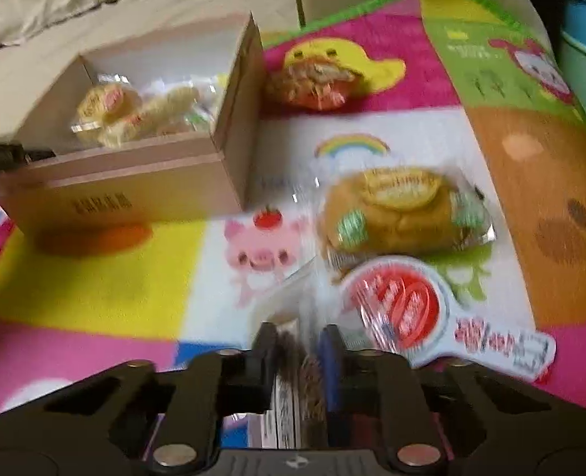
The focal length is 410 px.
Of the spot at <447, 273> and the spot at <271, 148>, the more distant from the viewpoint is the spot at <271, 148>.
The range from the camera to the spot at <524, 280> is 8.0 inches.
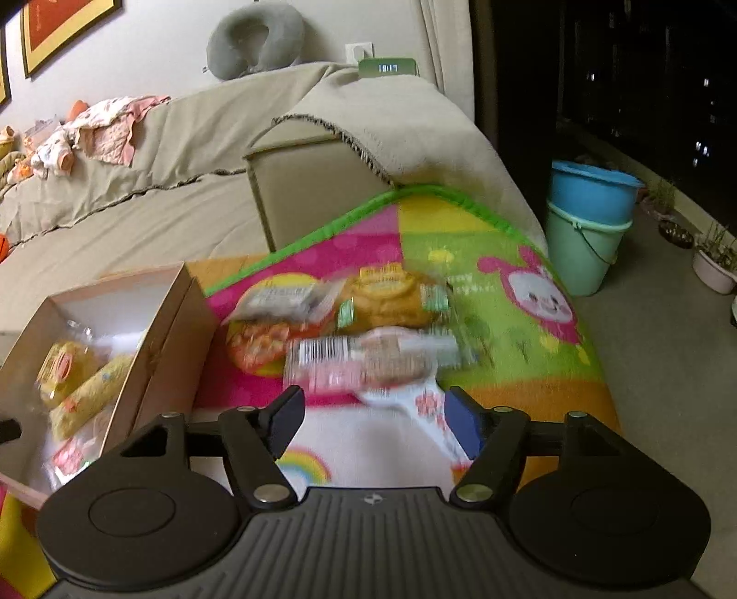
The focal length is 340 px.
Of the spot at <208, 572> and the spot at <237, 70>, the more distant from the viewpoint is the spot at <237, 70>.
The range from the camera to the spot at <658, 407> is 26.5 inches.
